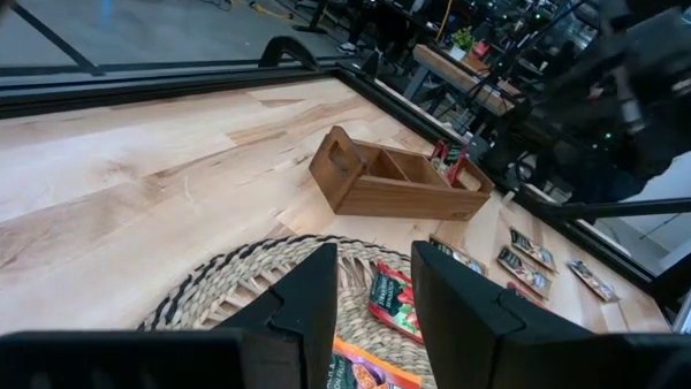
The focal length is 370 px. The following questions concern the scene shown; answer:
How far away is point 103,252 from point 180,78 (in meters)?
0.251

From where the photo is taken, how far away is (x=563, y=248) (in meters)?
0.642

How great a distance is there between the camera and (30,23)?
1.944m

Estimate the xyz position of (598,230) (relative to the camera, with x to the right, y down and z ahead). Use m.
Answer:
(0.515, 0.074, 0.756)

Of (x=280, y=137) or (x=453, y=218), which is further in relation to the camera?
(x=453, y=218)

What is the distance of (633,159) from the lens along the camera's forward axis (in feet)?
1.197

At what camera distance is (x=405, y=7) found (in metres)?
3.574

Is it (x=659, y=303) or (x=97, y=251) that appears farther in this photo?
(x=659, y=303)

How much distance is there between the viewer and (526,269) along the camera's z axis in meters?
0.502

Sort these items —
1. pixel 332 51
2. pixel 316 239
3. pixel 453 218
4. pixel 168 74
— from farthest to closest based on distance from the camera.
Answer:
pixel 332 51
pixel 453 218
pixel 168 74
pixel 316 239

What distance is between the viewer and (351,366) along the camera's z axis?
0.807 ft

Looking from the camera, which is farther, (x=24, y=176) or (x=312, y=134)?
(x=312, y=134)

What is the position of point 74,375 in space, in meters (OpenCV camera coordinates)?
(-0.027, 0.018, 0.036)

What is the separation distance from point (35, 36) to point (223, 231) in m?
2.332

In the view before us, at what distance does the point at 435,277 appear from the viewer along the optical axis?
8.5 cm

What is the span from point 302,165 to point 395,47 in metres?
3.663

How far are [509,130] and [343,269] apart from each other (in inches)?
18.87

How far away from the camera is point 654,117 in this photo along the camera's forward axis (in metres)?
0.349

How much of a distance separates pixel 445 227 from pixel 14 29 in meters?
2.405

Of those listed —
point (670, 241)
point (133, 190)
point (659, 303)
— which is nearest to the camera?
point (133, 190)

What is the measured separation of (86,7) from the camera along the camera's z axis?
2.399 meters

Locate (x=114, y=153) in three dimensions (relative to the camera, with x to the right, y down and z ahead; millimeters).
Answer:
(-189, -34, 302)

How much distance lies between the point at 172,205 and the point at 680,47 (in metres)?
0.454
